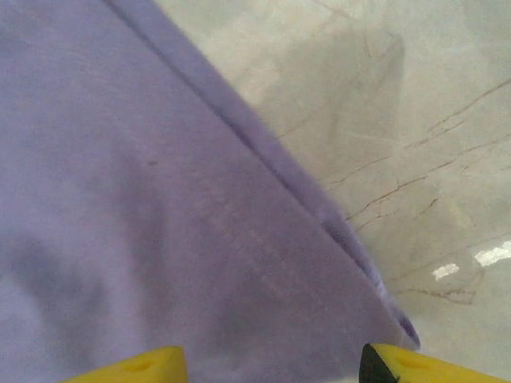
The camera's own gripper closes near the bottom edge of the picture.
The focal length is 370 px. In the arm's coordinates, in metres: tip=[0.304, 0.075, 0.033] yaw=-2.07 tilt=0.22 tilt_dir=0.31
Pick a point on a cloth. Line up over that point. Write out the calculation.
Cloth: at (145, 220)
Where the gripper would land: (283, 322)
Gap right in the image ~ -0.040 m
Gap up in the image ~ 0.031 m
Image right, in the arm's axes = (cos(yaw), sin(yaw)) = (cos(-2.07), sin(-2.07)) = (-0.479, -0.878)
Image up, in the arm's axes = (-sin(yaw), cos(yaw)) = (0.878, -0.479)
Move = gap right * image right + gap up * image up = -0.040 * (-0.479, -0.878) + 0.031 * (0.878, -0.479) = (0.046, 0.020) m
Target = tip + move = (0.304, 0.075) + (0.046, 0.020) = (0.350, 0.095) m
Distance to move = sqrt(0.046**2 + 0.020**2) = 0.050 m
Already lined up (within 0.02 m)? 0.050 >= 0.02, so no
